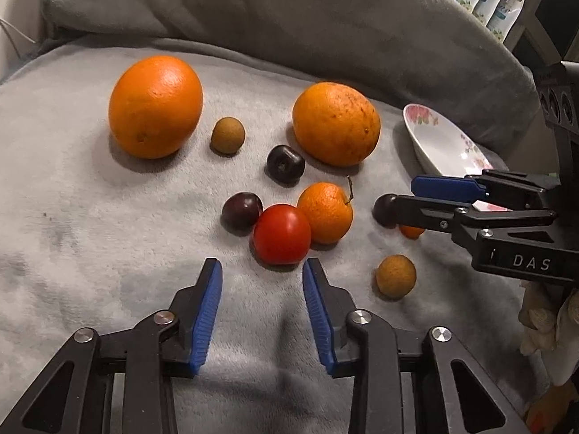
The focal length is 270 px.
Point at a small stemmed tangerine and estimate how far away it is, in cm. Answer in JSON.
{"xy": [326, 212], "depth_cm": 15.0}
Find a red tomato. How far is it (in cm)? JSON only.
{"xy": [281, 234], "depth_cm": 13.6}
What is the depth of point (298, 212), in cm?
14.4
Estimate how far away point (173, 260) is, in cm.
13.3
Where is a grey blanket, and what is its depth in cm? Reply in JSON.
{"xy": [46, 256], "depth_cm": 10.8}
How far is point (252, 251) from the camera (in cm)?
15.1
